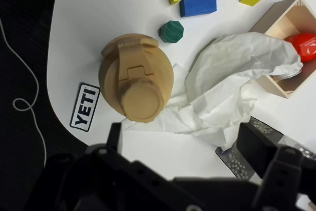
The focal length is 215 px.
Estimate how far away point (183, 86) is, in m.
0.481
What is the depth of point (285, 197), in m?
0.075
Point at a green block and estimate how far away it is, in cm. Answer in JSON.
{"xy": [171, 31], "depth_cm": 40.6}
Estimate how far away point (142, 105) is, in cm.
19.8
